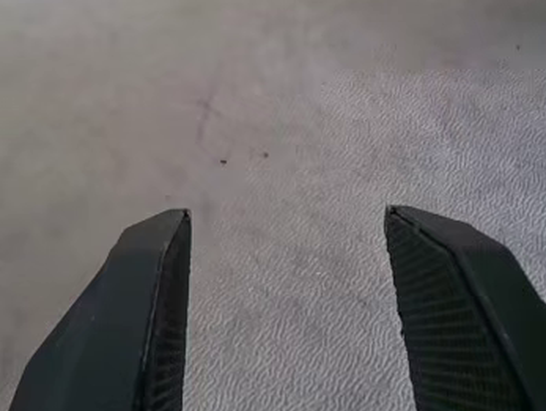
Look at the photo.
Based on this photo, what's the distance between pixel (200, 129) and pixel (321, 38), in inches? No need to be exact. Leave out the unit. 2
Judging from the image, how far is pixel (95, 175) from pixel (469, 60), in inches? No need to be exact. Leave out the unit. 4
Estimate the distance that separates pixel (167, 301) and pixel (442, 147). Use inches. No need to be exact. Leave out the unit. 4
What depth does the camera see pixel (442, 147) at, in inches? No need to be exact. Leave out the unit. 6
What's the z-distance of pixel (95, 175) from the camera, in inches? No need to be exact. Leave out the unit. 6
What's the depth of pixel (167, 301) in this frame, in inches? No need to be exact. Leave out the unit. 3
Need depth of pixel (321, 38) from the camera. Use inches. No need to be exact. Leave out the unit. 7
